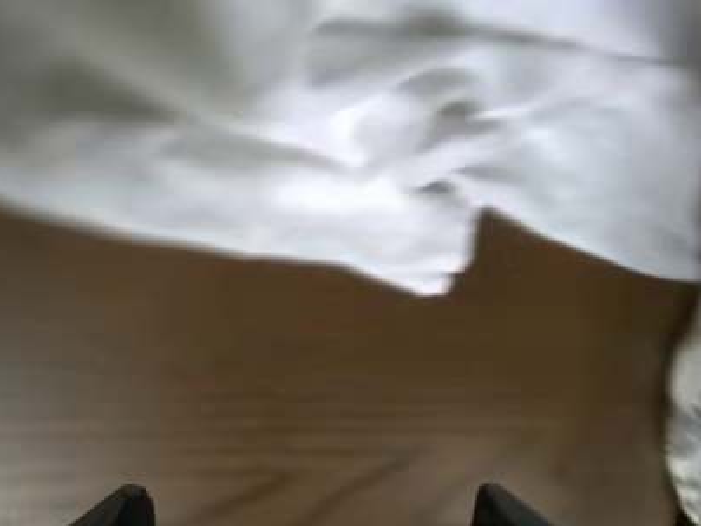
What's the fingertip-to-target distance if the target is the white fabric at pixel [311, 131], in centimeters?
18.1cm.
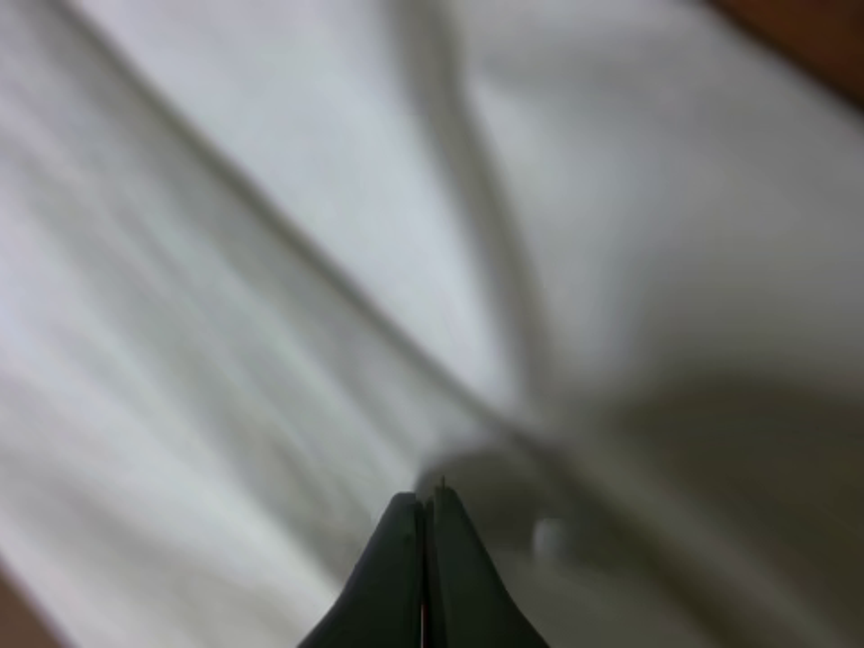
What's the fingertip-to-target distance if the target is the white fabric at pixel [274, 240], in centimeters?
6.0cm.
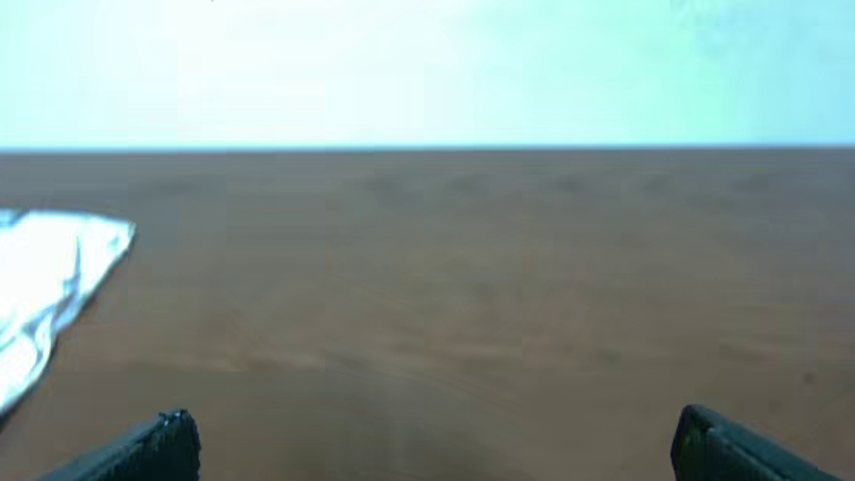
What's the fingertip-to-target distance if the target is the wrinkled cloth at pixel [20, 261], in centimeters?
40.7cm.
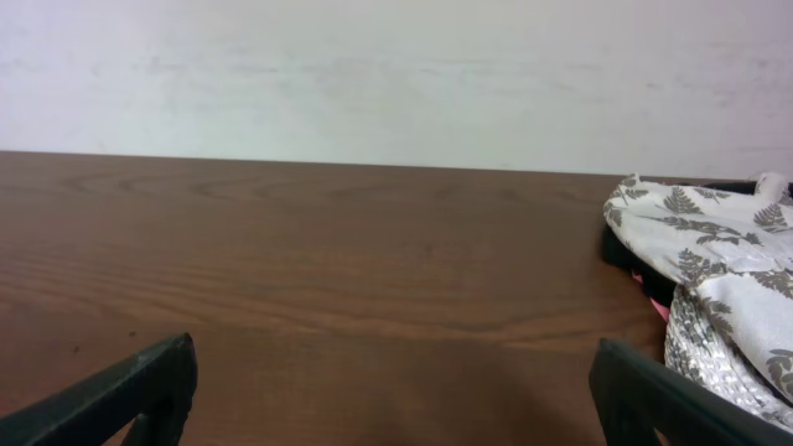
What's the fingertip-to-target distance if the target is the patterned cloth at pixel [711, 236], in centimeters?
32.6cm.
